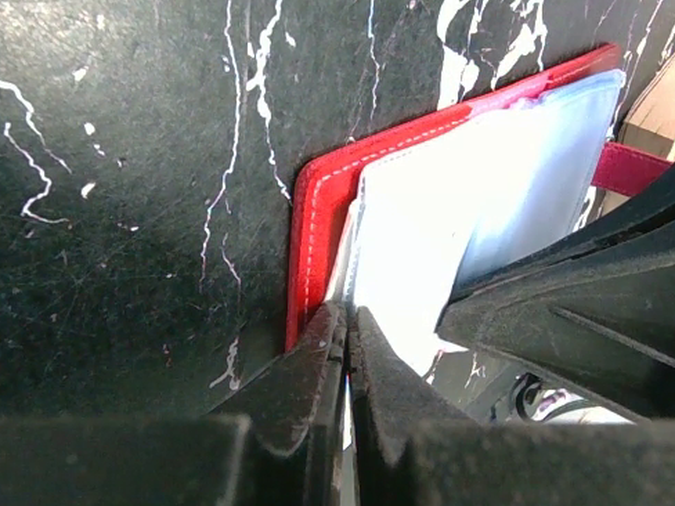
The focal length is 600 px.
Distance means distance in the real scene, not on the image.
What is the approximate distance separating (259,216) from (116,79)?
0.136ft

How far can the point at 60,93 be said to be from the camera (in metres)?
0.077

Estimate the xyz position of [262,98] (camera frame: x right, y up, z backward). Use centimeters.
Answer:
(-1.3, 2.6, -10.2)

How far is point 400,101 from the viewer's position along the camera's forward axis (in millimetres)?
133

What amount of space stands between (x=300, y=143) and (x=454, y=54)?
0.165ft

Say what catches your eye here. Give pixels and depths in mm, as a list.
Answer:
- red cover (310, 231): 126 mm

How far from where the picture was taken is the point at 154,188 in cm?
9.5

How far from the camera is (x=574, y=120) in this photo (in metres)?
0.203

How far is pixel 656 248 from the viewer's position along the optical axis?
0.544 ft

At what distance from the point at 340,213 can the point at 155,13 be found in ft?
0.203

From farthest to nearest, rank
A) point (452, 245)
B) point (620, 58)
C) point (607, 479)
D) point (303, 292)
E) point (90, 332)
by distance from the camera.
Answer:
point (620, 58) > point (452, 245) > point (303, 292) > point (90, 332) > point (607, 479)

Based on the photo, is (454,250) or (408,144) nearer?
(408,144)

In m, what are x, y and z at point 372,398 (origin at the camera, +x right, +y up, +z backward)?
(0.005, -0.021, -0.087)

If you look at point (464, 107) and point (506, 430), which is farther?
point (464, 107)

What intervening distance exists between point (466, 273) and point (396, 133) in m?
0.069

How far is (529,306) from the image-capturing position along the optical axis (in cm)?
18.7

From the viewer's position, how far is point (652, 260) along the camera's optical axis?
16.5 cm

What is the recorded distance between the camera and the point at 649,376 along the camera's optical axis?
18.2 centimetres
